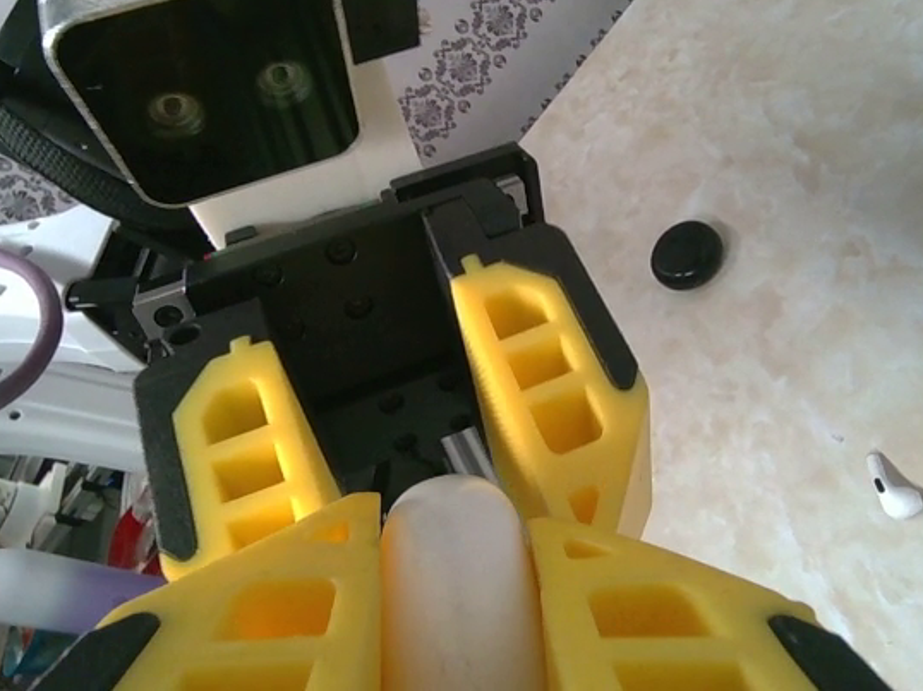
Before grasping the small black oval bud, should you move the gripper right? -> yes
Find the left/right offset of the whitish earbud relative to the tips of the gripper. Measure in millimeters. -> 198 millimetres right
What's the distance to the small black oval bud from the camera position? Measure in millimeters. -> 442 millimetres
